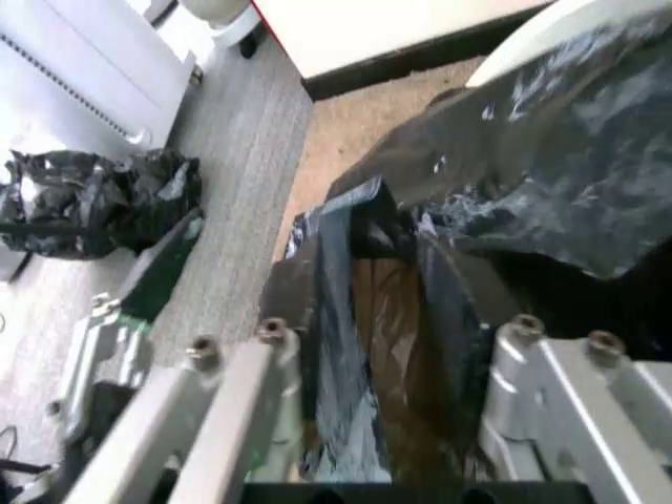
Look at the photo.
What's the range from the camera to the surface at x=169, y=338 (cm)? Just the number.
84.9
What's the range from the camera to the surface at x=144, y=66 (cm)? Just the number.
105.6
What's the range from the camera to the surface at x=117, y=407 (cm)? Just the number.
17.1
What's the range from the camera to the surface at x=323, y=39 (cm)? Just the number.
70.2
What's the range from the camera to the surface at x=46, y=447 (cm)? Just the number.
98.7
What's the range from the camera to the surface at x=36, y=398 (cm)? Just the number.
113.1
